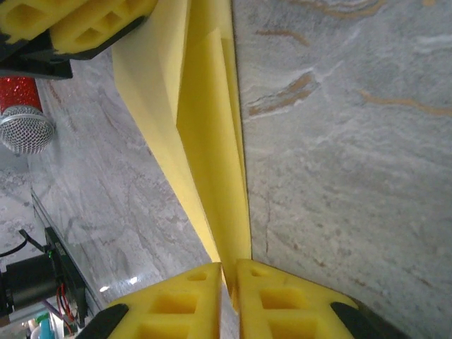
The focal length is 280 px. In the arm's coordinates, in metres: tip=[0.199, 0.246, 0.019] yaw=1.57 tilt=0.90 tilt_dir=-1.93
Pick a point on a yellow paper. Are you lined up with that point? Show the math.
Yellow paper: at (174, 63)
Where the gripper would land if lowered straight down: (237, 270)
Error right in the image ≈ -0.030 m
Error up in the image ≈ 0.073 m
Image right, in the arm's axes = (cos(yaw), sin(yaw)) = (cos(1.57), sin(1.57)) = (0.001, 1.000)
Image up, in the arm's axes = (-sin(yaw), cos(yaw)) = (-1.000, 0.001)
Move = error right × image right + error up × image up = -0.030 × (0.001, 1.000) + 0.073 × (-1.000, 0.001) = (-0.073, -0.030) m
Target = tip + move = (0.199, 0.246) + (-0.073, -0.030) = (0.126, 0.216) m
Length of the move = √((-0.073)² + (-0.030)²) = 0.079 m
Lined up (within 0.02 m)? 0.079 ≥ 0.02, so no
